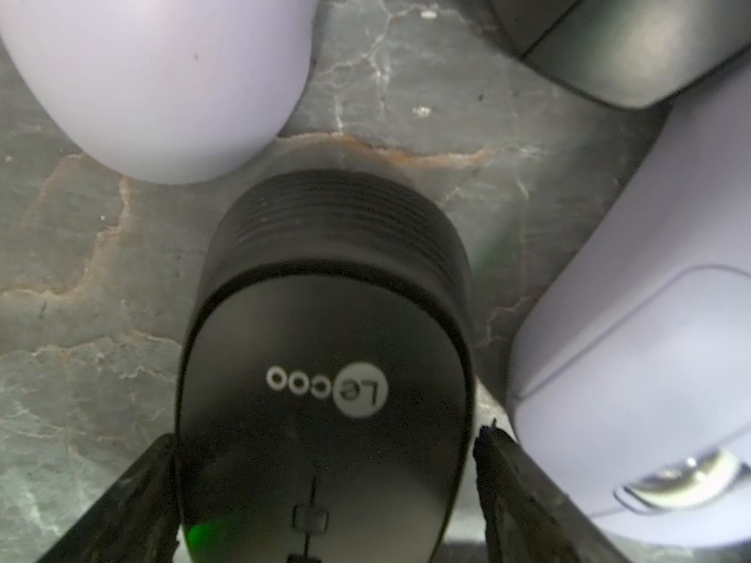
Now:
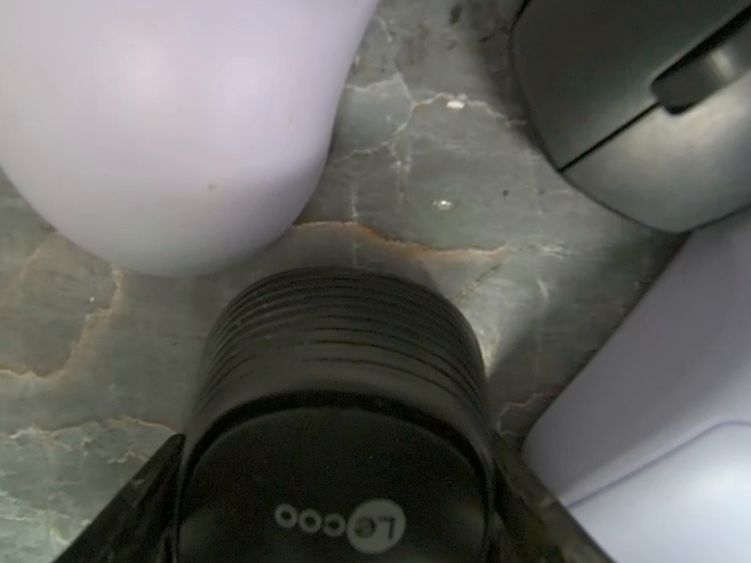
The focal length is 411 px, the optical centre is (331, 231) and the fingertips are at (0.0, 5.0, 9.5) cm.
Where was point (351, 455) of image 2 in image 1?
[337, 315]
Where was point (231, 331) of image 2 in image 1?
[227, 228]
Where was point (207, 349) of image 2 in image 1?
[207, 258]
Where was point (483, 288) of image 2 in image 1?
[466, 192]
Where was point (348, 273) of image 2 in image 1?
[333, 173]
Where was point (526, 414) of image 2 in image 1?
[514, 317]
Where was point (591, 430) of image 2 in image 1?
[571, 310]
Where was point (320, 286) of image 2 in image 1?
[307, 182]
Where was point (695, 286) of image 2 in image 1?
[667, 165]
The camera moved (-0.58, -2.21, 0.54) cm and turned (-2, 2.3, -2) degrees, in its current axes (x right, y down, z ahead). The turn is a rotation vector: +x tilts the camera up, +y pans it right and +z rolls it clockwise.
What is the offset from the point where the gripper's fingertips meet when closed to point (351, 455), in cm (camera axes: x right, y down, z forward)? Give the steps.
Match in image 1: (337, 315)
Lens distortion: small
Without the rotation = (337, 315) rotated by (2, -2.3, 2) degrees = (318, 300)
Shift in y = 300 - 455 = -155 px
Pixels from centre = 300 - 231 = 69 px
Depth = (focal length * move down - pixels from centre * move ahead) / shift = (411 * (-2.21) - 69 * 0.54) / (-155) = (-908.31 - 37.26) / (-155) = -945.57 / (-155) = 6.1 cm
Right of the camera: about 0.3 cm
Down from the camera: about 3.1 cm
Offset = (right, down, depth) - fingertips = (0.3, 3.1, 6.1) - (0.0, 5.0, 9.5) = (0.3, -1.9, -3.4) cm
If I closed now, would that point be between the fingertips? no
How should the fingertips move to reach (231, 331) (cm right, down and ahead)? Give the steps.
Match in image 1: (227, 228)
Lens distortion: small
Without the rotation = (227, 228) rotated by (2, -2.3, 2) degrees = (210, 210)
Shift in y = 210 - 331 = -121 px
Pixels from centre = 210 - 231 = -21 px
Depth = (focal length * move down - pixels from centre * move ahead) / shift = (411 * (-2.21) - (-21) * 0.54) / (-121) = (-908.31 - (-11.34)) / (-121) = -896.97 / (-121) = 7.4 cm
Right of the camera = (x - centre x) * depth / focal length = (231 - 331) * 7.4 / 411 = -1.8 cm
Down from the camera = (y - centre y) * depth / focal length = (331 - 231) * 7.4 / 411 = 1.8 cm
Offset = (right, down, depth) - fingertips = (-1.8, 1.8, 7.4) - (0.0, 5.0, 9.5) = (-1.8, -3.2, -2.1) cm
If I closed now, would that point be between the fingertips? no
